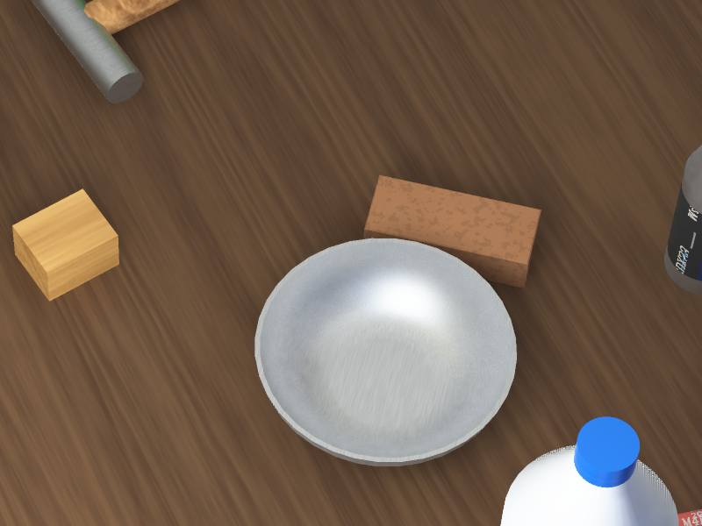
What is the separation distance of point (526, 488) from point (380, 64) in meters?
0.513

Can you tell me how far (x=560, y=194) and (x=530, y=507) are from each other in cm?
44.3

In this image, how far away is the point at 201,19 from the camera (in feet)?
6.517

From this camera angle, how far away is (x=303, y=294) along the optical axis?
1844 millimetres

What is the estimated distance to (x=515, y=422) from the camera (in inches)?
72.18

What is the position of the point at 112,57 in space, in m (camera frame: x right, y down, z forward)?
(-0.149, -0.129, 1.934)

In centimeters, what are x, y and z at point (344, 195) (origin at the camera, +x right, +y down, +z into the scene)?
(-0.4, -4.2, 191.7)

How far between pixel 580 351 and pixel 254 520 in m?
0.228

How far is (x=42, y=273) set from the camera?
6.064 feet

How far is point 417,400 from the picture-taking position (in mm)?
1834

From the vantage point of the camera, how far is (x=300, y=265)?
1.835 metres

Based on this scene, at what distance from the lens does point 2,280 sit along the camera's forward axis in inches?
73.72

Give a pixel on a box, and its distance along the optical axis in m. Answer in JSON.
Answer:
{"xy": [457, 226], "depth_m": 1.873}

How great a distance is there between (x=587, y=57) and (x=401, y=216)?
192mm

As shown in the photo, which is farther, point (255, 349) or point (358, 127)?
point (358, 127)

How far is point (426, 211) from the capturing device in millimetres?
1878
